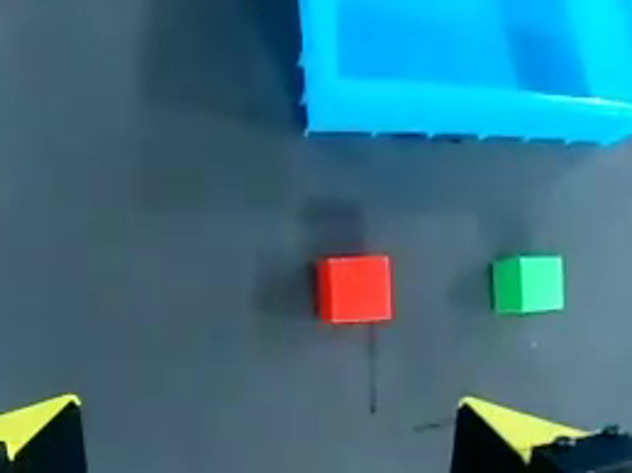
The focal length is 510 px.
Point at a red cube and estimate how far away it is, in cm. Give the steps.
Position in the image: (352, 284)
Endpoints: (355, 254), (355, 323)
Apparent size = 323 - 254 = 69 px
Physical size ~ 3.2 cm
Depth = focal length * physical size / apparent size = 510 * 3.2 / 69 = 23.7 cm
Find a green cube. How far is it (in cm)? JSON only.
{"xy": [528, 284], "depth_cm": 24.3}
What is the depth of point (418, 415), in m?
0.25
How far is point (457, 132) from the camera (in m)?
0.28
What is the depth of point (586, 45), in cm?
29.8
